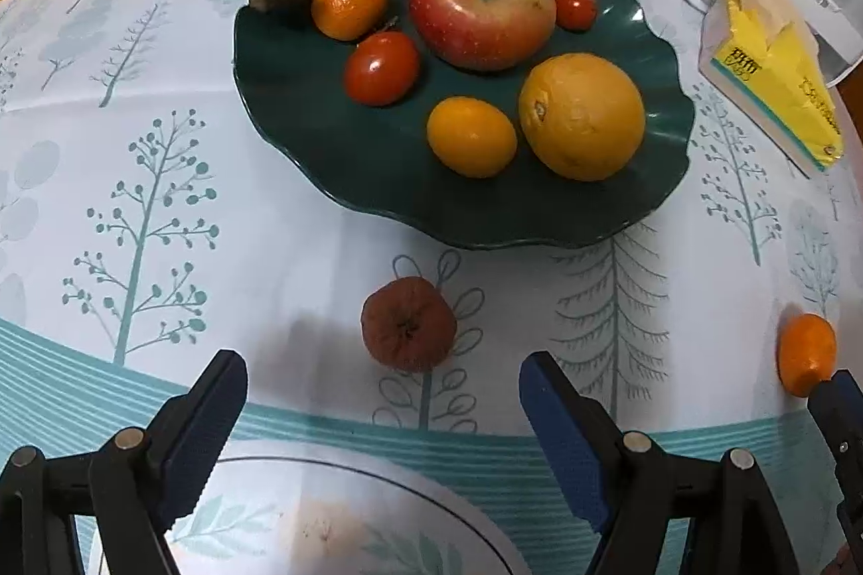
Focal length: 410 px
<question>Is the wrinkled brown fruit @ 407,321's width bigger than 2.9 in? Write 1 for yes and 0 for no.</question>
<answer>0</answer>
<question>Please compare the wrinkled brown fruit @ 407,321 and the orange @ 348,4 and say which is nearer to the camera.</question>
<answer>wrinkled brown fruit</answer>
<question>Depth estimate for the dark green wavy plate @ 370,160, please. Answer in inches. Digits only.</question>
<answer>6.3</answer>
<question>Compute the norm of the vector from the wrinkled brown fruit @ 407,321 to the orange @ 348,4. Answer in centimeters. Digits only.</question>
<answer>14.3</answer>
